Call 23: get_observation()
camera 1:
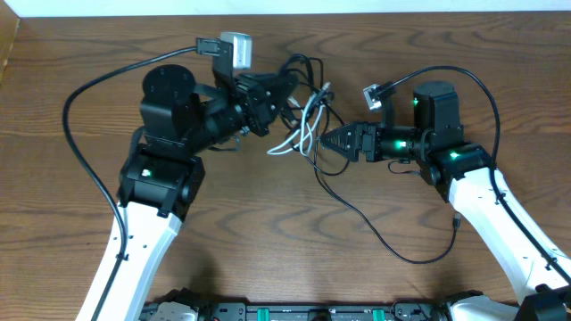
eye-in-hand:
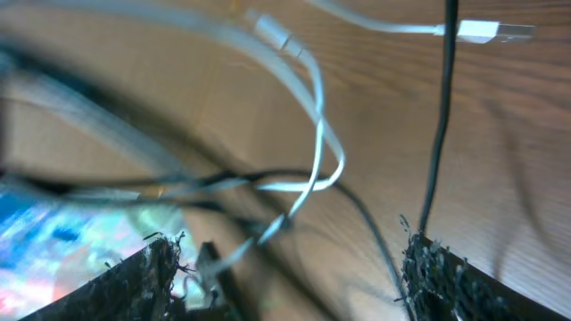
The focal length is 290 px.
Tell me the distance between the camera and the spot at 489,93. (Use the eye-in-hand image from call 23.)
It's about 0.243 m away.
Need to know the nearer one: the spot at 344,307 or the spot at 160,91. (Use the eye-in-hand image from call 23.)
The spot at 344,307 is closest.
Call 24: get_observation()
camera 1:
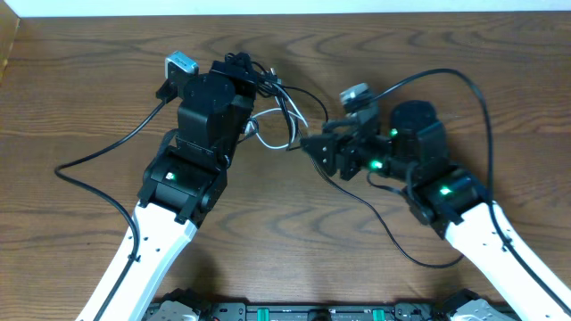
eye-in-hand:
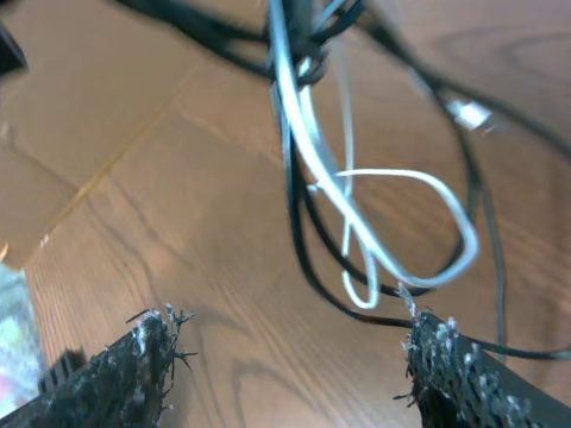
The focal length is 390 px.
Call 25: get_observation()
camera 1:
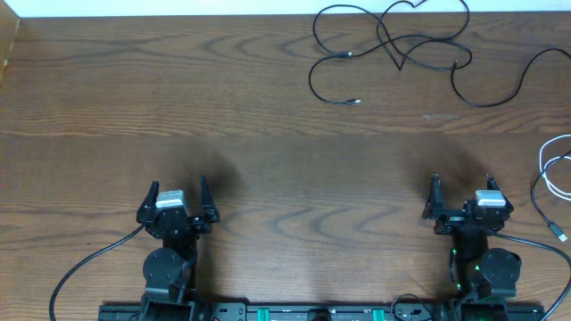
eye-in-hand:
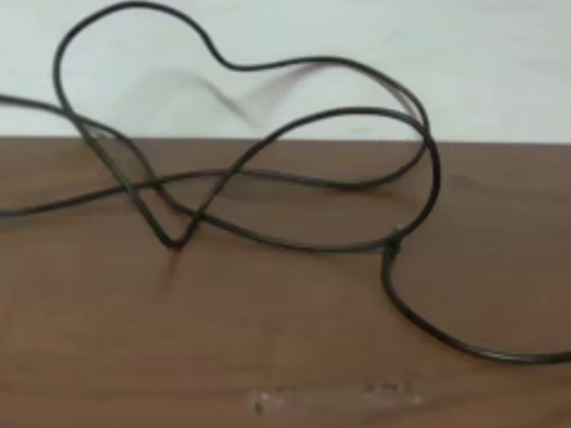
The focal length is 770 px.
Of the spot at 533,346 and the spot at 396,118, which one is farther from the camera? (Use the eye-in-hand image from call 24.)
I'd go with the spot at 396,118.
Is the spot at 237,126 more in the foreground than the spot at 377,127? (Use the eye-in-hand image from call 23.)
No
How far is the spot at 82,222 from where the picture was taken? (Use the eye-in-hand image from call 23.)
Roughly 0.843 m.
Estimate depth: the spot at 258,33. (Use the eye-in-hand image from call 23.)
It's 0.650 m away.
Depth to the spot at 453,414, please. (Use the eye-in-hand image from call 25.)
The camera is 0.350 m from the spot at 453,414.
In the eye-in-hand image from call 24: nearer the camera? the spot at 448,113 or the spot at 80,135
The spot at 448,113 is closer to the camera.
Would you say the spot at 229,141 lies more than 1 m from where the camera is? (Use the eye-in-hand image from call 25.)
No
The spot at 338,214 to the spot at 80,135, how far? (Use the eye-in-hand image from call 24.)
Approximately 0.597 m.
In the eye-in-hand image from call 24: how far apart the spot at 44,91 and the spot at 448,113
0.692 m
